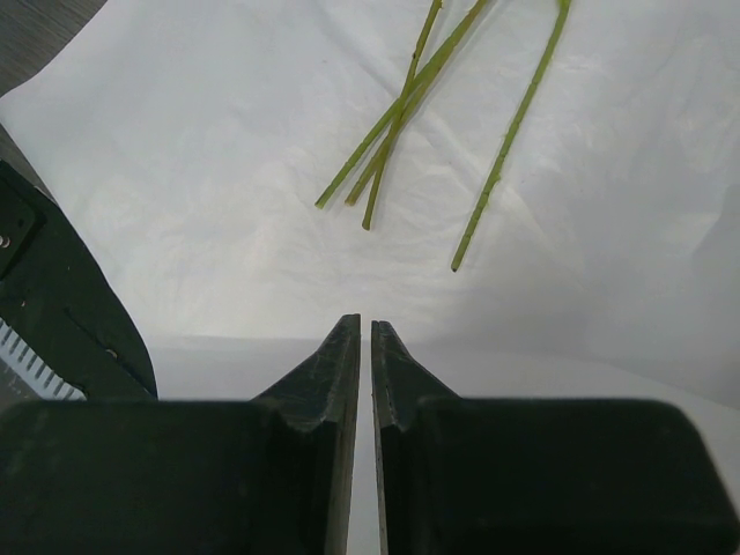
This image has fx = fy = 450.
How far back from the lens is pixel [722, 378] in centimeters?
25.2 cm.

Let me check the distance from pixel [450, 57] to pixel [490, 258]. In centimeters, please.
13.5 cm.

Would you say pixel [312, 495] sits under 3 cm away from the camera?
No.

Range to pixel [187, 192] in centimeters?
33.5 cm.

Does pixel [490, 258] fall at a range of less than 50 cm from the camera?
Yes.

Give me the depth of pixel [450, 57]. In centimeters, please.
29.6 cm.

